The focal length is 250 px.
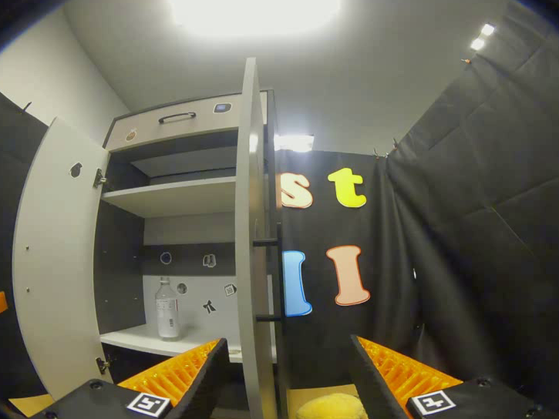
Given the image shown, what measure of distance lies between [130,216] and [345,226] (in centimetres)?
94.2

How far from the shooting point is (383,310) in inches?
37.41

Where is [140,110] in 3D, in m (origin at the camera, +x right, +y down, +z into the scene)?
(-0.504, -0.428, 0.732)

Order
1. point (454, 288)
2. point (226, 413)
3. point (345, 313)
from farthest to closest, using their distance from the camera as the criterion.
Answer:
point (345, 313) → point (454, 288) → point (226, 413)

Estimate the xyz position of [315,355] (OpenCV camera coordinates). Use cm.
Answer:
(15.3, 69.7, 85.8)

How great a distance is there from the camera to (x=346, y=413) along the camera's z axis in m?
0.418

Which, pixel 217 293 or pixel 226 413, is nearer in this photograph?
pixel 226 413

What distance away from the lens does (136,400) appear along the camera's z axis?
0.172 ft

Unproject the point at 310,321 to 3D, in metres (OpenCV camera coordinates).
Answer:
(0.129, 0.527, 0.915)

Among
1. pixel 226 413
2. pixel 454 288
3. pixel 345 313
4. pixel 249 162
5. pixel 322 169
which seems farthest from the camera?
pixel 322 169

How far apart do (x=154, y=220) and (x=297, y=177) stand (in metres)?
0.714

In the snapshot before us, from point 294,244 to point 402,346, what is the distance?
762 mm

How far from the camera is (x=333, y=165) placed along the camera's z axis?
1316mm

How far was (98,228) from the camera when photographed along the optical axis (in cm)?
60.0

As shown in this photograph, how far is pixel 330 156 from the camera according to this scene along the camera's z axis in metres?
1.346

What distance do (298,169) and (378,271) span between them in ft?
2.334

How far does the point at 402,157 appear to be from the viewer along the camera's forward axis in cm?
116.1

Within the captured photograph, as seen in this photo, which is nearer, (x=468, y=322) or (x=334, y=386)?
(x=468, y=322)

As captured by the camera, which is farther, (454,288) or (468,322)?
(454,288)

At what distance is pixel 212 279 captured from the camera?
805 millimetres

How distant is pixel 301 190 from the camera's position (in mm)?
1197

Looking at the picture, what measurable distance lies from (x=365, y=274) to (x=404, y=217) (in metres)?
0.388

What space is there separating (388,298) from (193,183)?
97.0 centimetres
